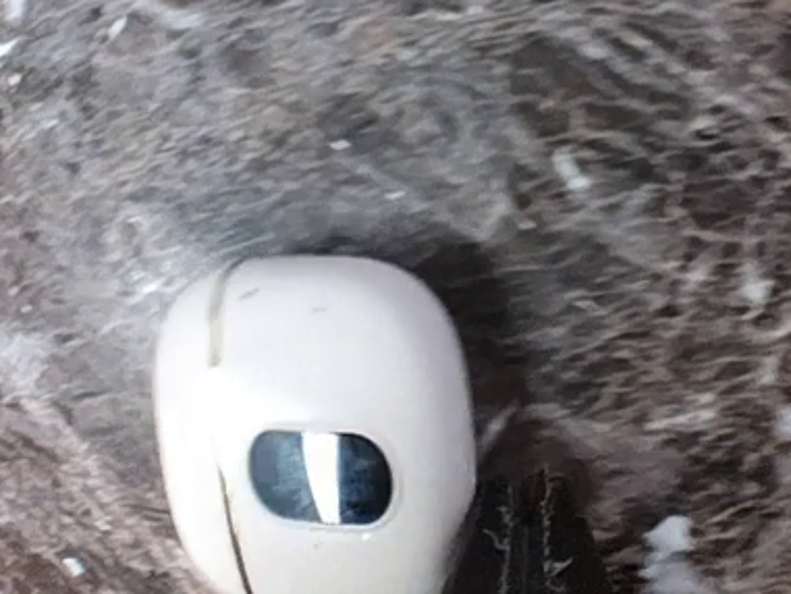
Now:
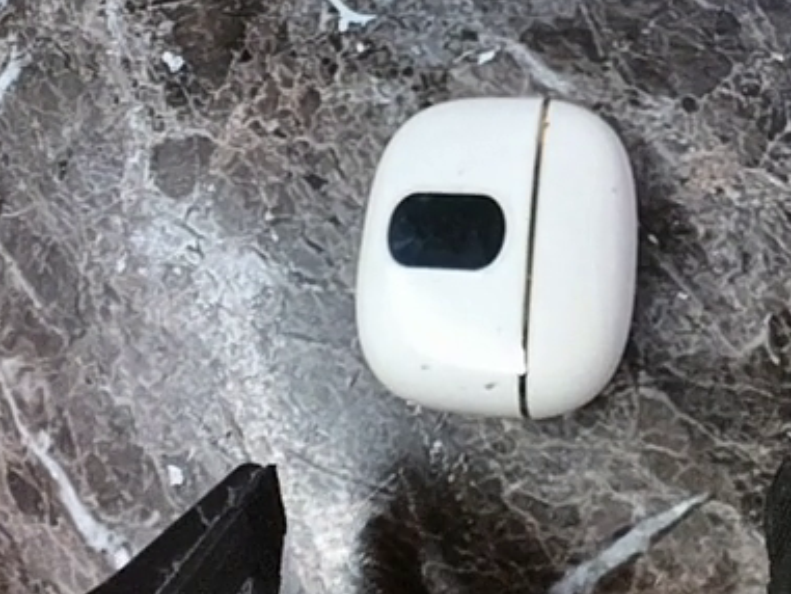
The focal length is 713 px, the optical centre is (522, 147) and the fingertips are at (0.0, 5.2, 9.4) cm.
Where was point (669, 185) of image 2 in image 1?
[334, 77]
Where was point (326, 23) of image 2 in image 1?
out of view
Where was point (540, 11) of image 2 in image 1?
out of view
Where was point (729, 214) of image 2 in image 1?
[410, 80]
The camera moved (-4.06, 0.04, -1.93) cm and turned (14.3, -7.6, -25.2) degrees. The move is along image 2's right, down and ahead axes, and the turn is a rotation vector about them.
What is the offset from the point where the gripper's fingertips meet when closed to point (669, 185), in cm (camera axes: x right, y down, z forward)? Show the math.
Same point in image 1: (334, 77)
Lens distortion: small
With the camera's turn undone = (334, 77) rotated by (-14.3, 7.6, 25.2) degrees = (438, 199)
Shift in x = 438 − 669 = -231 px
Pixels from centre = 438 − 522 = -84 px
Depth = (focal length × move right − pixels from centre × move ahead) ÷ shift = (713 × (-4.06) − (-84) × (-1.93)) ÷ (-231) = (-2894.78 − 162.12) ÷ (-231) = -3056.9 ÷ (-231) = 13.2 cm
Right of the camera = (x − centre x) × depth ÷ focal length = (669 − 522) × 13.2 ÷ 713 = 2.7 cm
Down from the camera = (y − centre y) × depth ÷ focal length = (185 − 147) × 13.2 ÷ 713 = 0.7 cm
From the fingertips = (right, down, depth) − fingertips = (2.7, 0.7, 13.2) − (0.0, 5.2, 9.4) = (2.7, -4.5, 3.8) cm
Between the fingers? no
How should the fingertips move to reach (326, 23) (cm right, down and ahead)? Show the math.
Same point in image 1: out of view, so can't triangulate
Depth ≈ 15.6 cm
Right of the camera = (x − centre x) × depth ÷ focal length = (326 − 522) × 15.6 ÷ 713 = -4.3 cm
Down from the camera = (y − centre y) × depth ÷ focal length = (23 − 147) × 15.6 ÷ 713 = -2.7 cm
From the fingertips = (right, down, depth) − fingertips = (-4.3, -2.7, 15.6) − (0.0, 5.2, 9.4) = (-4.3, -7.9, 6.2) cm
Between the fingers? no
